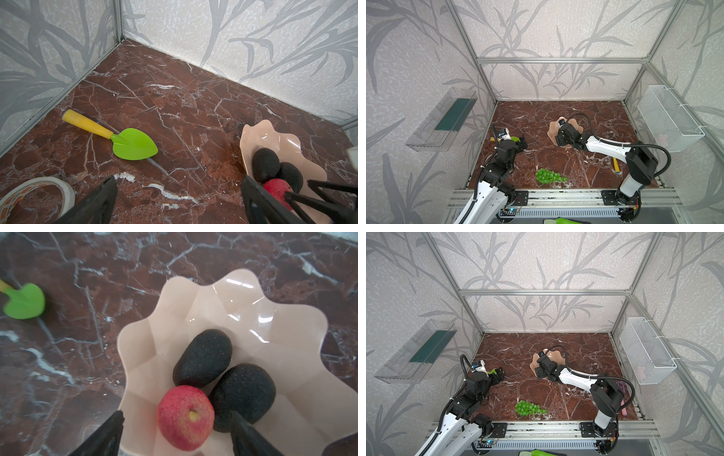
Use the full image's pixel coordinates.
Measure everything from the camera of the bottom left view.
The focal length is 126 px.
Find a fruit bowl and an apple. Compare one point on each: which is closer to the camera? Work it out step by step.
Fruit bowl: at (242, 309), depth: about 18.6 cm
Apple: at (185, 417), depth: about 11.5 cm
Depths: 11.5 < 18.6
Closer to the camera: apple
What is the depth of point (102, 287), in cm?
25.6
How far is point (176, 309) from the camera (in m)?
0.184
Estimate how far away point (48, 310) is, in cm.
24.6
